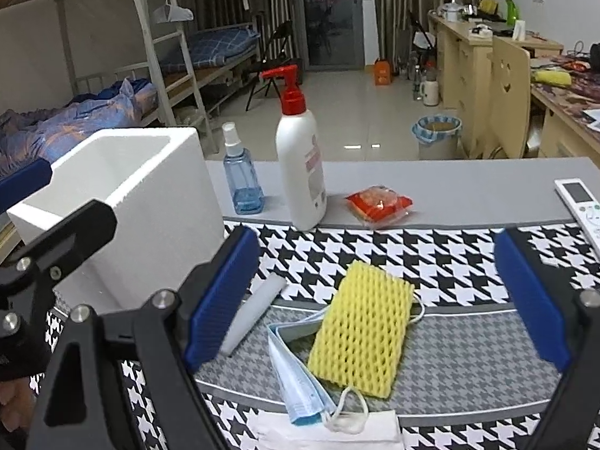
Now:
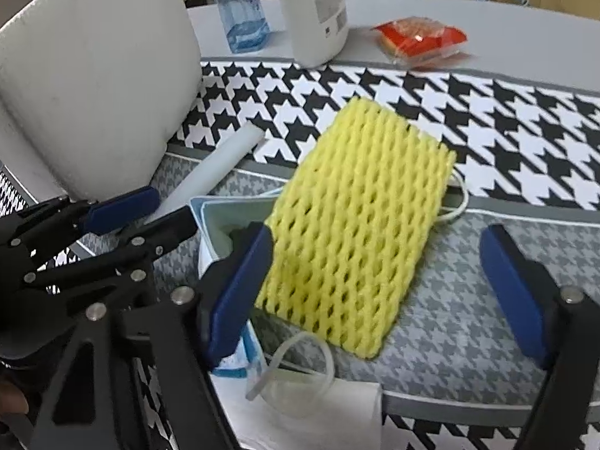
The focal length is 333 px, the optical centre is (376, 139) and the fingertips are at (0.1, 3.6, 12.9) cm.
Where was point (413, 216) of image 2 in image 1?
[396, 322]
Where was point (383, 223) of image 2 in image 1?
[381, 327]
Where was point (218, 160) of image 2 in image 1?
[258, 300]
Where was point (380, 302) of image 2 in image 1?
[386, 368]
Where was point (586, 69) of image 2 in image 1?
[500, 205]
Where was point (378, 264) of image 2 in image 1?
[382, 348]
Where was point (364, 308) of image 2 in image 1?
[378, 372]
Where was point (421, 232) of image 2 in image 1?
[401, 330]
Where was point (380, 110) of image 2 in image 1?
[369, 267]
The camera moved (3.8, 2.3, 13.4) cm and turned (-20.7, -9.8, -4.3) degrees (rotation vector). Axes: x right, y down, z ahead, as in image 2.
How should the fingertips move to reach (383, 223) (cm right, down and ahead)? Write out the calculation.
In image 1: (381, 327)
Lens distortion: too large to triangulate
Estimated depth ≈ 14.8 cm
Right of the camera = (x - centre x) × depth / focal length = (383 - 376) × 14.8 / 333 = 0.3 cm
Down from the camera = (y - centre y) × depth / focal length = (223 - 139) × 14.8 / 333 = 3.7 cm
From the fingertips = (right, down, depth) - fingertips = (0.3, 3.7, 14.8) - (0.1, 3.6, 12.9) = (0.2, 0.1, 1.9) cm
Would the fingertips close on that exact spot? no
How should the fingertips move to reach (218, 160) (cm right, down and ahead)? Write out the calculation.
In image 1: (258, 300)
Lens distortion: too large to triangulate
Estimated depth ≈ 21.0 cm
Right of the camera ≈ -10.8 cm
Down from the camera ≈ 1.4 cm
From the fingertips = (right, down, depth) - fingertips = (-10.8, 1.4, 21.0) - (0.1, 3.6, 12.9) = (-10.9, -2.2, 8.1) cm
Would the fingertips close on that exact spot? no
